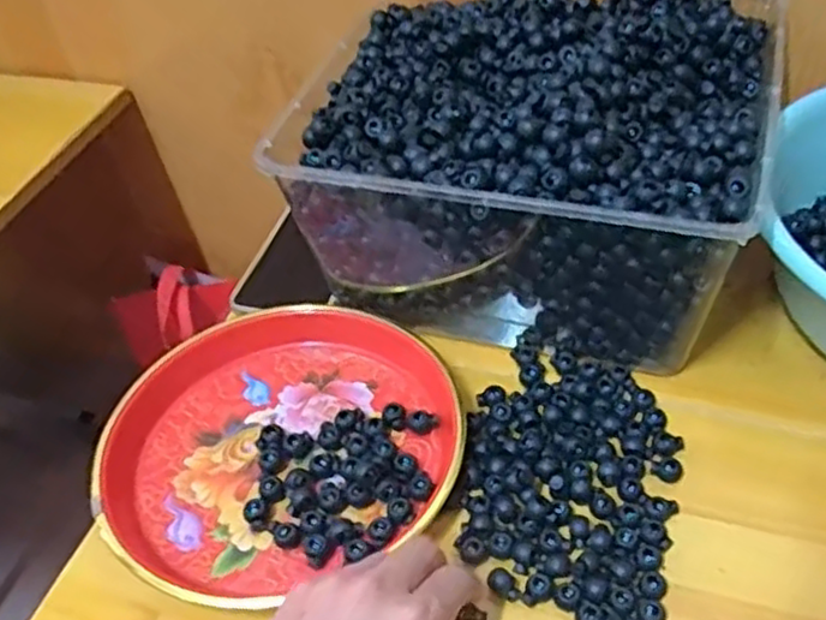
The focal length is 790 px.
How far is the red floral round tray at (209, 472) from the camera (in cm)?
51.9
